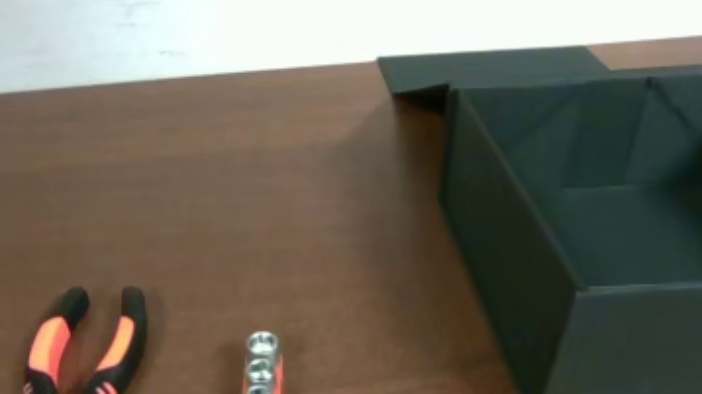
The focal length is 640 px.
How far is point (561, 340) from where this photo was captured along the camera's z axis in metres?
0.26

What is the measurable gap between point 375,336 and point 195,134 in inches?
10.21

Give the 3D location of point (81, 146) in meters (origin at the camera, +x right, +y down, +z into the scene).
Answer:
(-0.217, -0.041, 0.494)

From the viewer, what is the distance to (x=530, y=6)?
0.64m

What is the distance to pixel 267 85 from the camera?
58.8 centimetres

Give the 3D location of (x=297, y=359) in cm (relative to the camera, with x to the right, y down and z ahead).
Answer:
(-2.8, 8.2, 31.6)

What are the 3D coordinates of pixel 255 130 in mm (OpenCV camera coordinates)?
(-78, -54, 515)

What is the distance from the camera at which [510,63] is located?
2.054ft

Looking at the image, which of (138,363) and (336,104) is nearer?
(138,363)

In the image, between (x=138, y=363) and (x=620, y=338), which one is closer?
(x=620, y=338)

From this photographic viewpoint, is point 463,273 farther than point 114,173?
No

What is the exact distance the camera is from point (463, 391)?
304mm

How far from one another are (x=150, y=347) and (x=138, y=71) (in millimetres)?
354

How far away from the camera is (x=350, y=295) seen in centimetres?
35.6

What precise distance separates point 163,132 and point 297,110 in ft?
0.37

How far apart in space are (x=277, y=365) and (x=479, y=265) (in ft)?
0.41

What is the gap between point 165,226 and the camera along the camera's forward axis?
406 millimetres

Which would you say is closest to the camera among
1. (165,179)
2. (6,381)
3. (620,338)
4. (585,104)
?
(620,338)

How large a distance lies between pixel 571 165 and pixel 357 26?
0.27 metres

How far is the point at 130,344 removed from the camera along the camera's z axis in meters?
0.30

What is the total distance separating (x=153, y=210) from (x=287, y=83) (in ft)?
0.72

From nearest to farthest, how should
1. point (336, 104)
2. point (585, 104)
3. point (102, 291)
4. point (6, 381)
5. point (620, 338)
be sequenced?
point (620, 338), point (6, 381), point (102, 291), point (585, 104), point (336, 104)

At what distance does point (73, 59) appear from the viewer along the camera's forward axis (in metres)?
0.57
